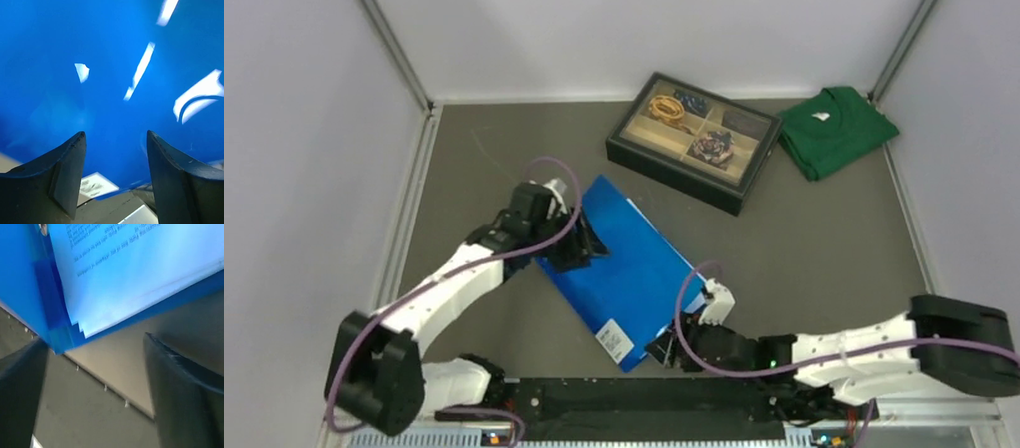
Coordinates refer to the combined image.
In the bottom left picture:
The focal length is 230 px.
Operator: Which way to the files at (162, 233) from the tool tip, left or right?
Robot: right
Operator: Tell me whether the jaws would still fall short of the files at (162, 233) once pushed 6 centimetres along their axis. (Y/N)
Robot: N
